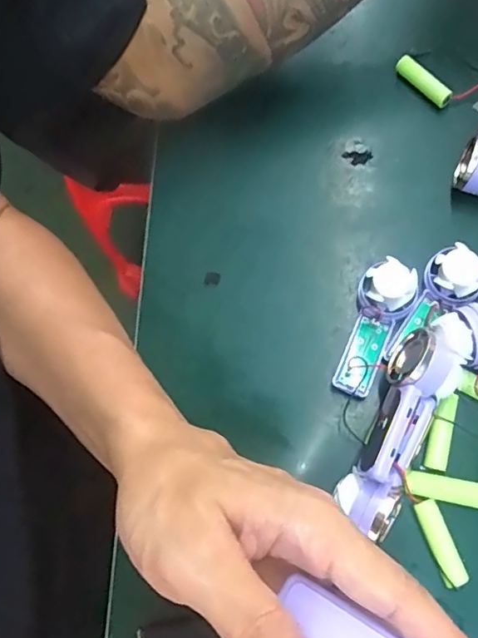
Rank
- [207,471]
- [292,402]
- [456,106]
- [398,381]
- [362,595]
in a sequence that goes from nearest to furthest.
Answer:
1. [362,595]
2. [207,471]
3. [398,381]
4. [292,402]
5. [456,106]

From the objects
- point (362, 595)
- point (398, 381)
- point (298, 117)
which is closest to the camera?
point (362, 595)

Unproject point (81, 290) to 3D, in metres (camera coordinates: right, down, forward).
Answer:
(-0.097, -0.018, 0.352)

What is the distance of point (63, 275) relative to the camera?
35.8 cm

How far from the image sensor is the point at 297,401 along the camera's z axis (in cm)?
35.9

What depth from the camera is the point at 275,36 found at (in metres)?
0.371

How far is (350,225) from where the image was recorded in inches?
15.59

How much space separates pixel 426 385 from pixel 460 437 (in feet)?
0.192

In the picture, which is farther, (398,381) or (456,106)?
(456,106)

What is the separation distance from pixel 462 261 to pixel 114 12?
0.283 metres

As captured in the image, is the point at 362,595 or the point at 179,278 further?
the point at 179,278

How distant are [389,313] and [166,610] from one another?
22.7 cm

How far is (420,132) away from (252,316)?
0.660 ft

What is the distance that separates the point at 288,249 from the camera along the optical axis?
1.299ft

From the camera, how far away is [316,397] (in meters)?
0.358

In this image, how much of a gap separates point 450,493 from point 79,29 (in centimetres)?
38.0

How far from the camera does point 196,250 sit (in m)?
0.398

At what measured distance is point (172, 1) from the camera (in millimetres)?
352

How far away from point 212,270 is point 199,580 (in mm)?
241

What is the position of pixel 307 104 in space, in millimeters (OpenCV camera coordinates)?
(60, -184, 451)

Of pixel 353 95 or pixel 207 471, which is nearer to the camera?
pixel 207 471

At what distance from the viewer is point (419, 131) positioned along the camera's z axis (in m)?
0.411

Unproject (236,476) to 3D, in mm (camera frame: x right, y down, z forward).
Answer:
(0, 63, 219)
